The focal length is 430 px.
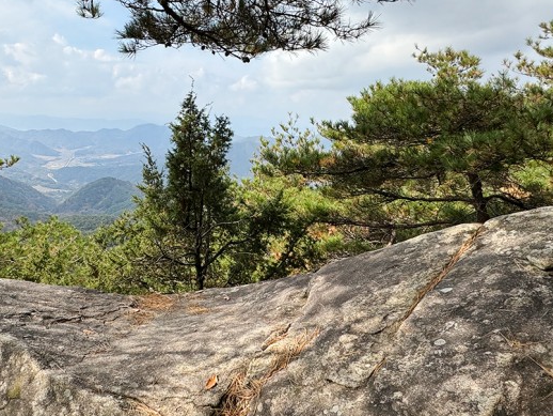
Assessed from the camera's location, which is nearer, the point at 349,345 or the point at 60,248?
the point at 349,345

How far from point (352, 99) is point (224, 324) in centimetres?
563

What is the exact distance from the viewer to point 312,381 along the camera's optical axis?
2.53m

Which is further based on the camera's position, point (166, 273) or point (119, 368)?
point (166, 273)

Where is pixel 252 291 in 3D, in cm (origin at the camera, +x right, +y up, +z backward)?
(-26, -79, -426)

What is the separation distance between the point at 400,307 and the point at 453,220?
6.21 m

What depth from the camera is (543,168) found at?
23.4 feet

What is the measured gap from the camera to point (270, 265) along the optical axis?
823 centimetres

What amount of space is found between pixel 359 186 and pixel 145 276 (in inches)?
176

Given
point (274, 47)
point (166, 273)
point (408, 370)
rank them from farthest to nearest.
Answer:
point (166, 273) > point (274, 47) > point (408, 370)

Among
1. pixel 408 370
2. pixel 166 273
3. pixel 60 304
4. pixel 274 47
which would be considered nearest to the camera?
pixel 408 370

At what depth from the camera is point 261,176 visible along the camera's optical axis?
35.8 ft

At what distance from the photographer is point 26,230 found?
1308 centimetres

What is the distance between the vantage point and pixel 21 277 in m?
11.3

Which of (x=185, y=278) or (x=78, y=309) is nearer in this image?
(x=78, y=309)

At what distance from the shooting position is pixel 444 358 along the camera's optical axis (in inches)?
92.5

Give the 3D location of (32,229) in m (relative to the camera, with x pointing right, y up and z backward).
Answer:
(-7.89, -0.65, -13.30)

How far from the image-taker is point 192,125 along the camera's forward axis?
7.47 metres

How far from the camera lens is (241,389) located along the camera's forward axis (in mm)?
2654

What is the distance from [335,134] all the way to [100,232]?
22.5 feet

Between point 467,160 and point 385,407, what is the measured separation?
4984 millimetres

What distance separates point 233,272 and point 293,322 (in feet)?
17.1

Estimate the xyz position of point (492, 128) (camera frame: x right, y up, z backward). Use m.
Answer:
(3.39, 1.30, -7.16)
